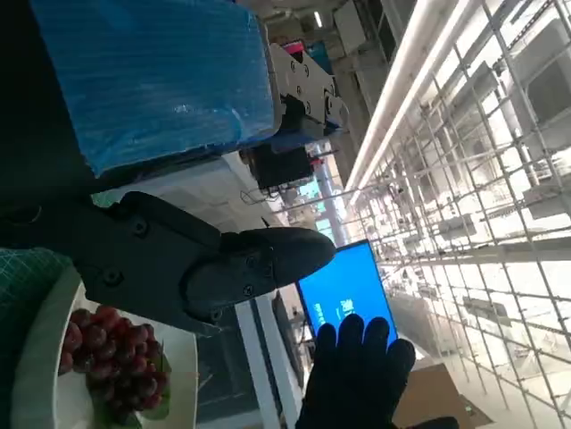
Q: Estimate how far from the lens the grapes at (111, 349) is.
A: about 30.5 cm
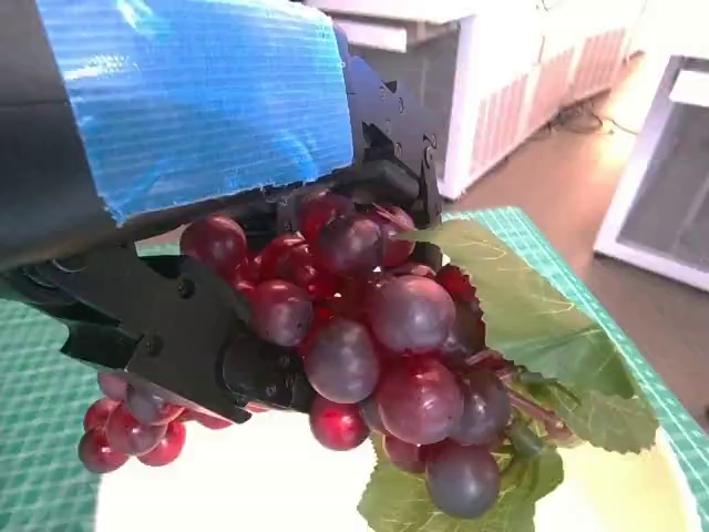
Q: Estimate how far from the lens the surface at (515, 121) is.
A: about 204.8 cm
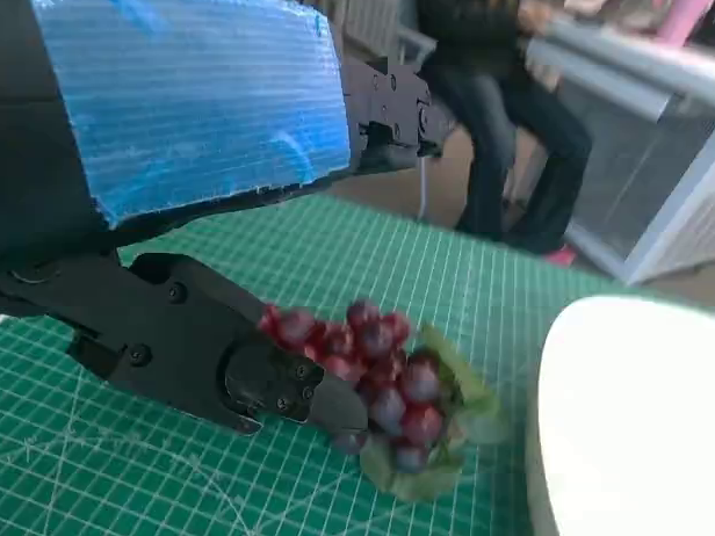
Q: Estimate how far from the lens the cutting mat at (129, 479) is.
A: about 21.0 cm
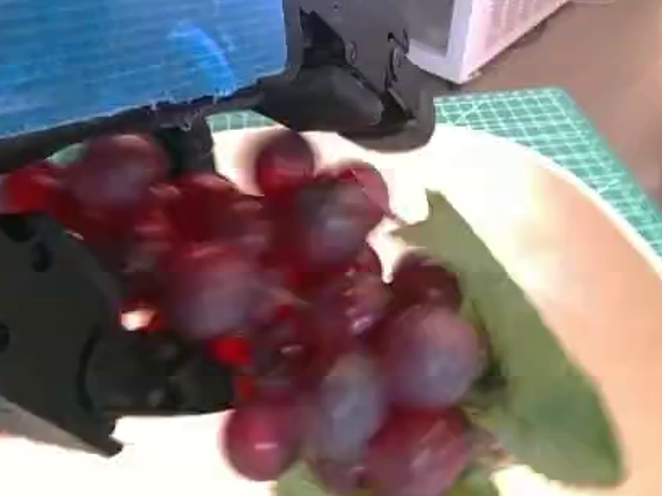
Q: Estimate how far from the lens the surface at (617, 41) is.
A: about 205.8 cm
